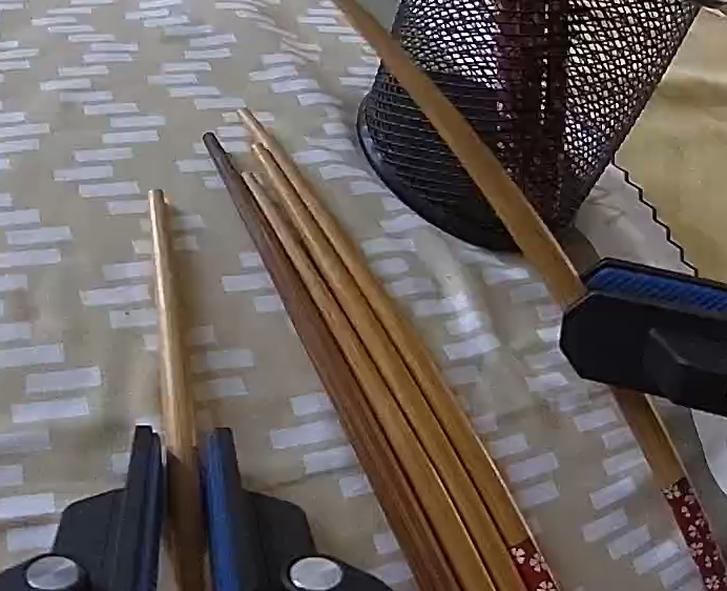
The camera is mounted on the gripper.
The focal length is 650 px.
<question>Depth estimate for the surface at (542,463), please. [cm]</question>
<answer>The depth is 15.4 centimeters.</answer>
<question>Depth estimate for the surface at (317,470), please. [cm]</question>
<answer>The depth is 13.4 centimeters.</answer>
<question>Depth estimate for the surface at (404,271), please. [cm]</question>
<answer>The depth is 17.5 centimeters.</answer>
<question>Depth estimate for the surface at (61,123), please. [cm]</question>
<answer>The depth is 16.8 centimeters.</answer>
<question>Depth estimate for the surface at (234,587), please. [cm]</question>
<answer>The depth is 7.8 centimeters.</answer>
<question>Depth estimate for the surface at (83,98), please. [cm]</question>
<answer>The depth is 17.7 centimeters.</answer>
